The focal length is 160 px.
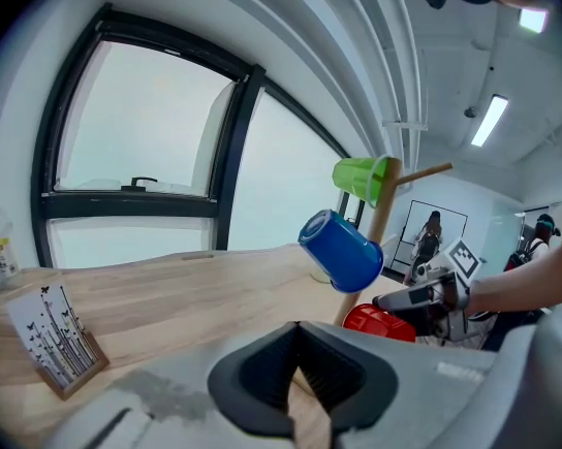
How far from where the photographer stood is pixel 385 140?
1.499 m

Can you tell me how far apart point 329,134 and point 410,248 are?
280.4 centimetres

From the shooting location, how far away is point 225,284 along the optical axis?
1.353 ft

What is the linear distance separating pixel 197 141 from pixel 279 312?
2.976ft

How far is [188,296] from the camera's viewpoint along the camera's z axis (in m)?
0.324

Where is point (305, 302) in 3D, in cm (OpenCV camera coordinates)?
(6.5, 21.4, 39.0)

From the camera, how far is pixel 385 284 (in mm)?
592

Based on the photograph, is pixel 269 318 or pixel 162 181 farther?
pixel 162 181

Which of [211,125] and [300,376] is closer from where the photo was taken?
[300,376]

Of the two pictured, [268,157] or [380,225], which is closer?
[380,225]

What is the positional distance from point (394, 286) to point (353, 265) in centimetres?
67.4

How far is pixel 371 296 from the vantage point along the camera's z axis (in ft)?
1.545

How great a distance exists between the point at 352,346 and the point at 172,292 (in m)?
0.412

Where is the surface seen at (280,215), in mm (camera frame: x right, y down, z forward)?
(-5, -78, 1306)

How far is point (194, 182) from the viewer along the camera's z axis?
2.663ft

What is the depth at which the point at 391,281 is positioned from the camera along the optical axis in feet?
2.093

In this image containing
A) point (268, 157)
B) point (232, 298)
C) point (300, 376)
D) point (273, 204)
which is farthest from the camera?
point (273, 204)

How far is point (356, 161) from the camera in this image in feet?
0.645

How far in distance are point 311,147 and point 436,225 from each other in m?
2.691

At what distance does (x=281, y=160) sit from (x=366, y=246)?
115.8 centimetres

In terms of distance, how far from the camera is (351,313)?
19.0 centimetres

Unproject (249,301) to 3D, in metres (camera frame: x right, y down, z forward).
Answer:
(-0.081, 0.191, 0.357)

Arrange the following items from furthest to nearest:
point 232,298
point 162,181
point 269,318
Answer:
point 162,181 > point 232,298 > point 269,318
